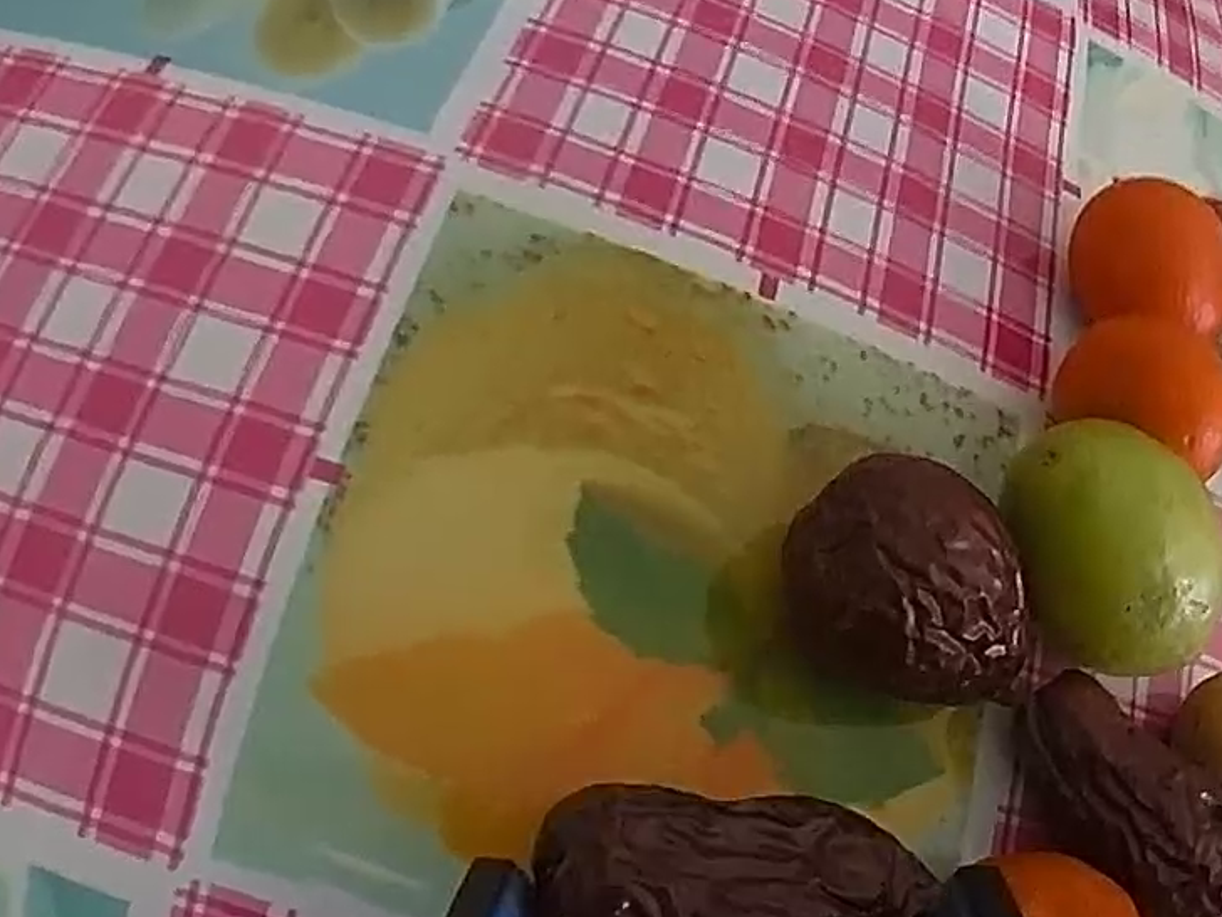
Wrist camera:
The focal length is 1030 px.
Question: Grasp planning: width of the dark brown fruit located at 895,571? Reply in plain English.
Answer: Roughly 3.6 centimeters.

